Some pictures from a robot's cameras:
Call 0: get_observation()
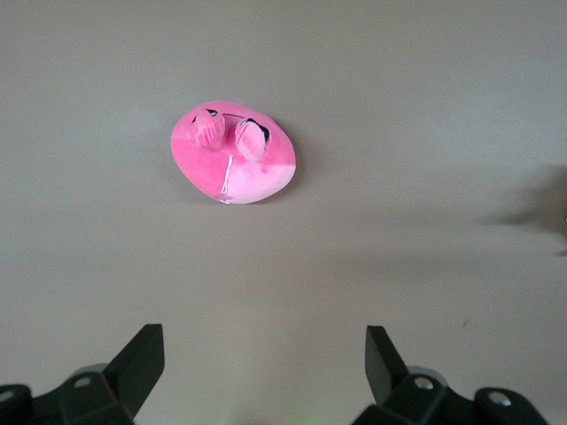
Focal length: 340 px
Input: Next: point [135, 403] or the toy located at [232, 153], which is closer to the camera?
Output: Point [135, 403]
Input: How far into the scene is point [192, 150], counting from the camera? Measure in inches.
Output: 18.7 inches
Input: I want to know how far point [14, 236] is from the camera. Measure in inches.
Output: 25.1 inches
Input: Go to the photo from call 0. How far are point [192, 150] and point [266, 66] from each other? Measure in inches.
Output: 8.4 inches
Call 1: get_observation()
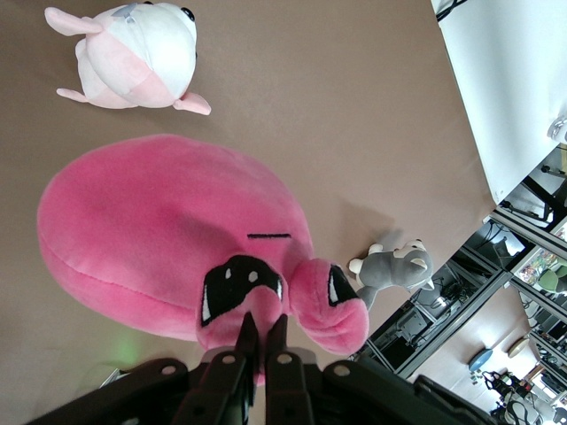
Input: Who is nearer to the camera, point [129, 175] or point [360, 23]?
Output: Point [129, 175]
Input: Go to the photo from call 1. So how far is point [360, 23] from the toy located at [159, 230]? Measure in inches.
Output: 21.8 inches
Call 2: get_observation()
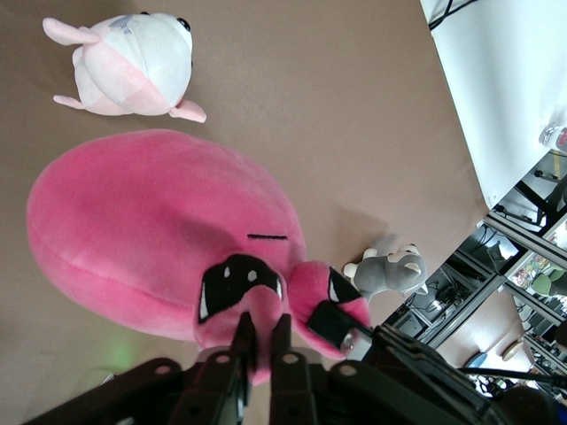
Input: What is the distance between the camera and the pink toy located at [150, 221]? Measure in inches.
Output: 8.1 inches
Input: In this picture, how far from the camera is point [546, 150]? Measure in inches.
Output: 45.7 inches
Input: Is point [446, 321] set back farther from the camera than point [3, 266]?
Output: Yep
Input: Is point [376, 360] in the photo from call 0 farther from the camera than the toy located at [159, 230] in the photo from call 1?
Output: Nope
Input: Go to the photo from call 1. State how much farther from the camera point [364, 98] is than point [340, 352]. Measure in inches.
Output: 18.8 inches
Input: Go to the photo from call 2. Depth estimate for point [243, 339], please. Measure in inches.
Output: 5.3 inches
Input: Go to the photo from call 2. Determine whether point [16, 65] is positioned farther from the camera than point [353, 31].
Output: Nope
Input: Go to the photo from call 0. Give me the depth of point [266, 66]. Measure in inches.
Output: 22.6 inches
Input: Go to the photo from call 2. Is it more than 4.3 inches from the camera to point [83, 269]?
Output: Yep
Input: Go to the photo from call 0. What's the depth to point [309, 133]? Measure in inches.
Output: 23.2 inches
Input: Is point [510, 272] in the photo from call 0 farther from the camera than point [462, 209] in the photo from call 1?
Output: Nope
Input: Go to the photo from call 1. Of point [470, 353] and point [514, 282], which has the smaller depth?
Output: Point [514, 282]
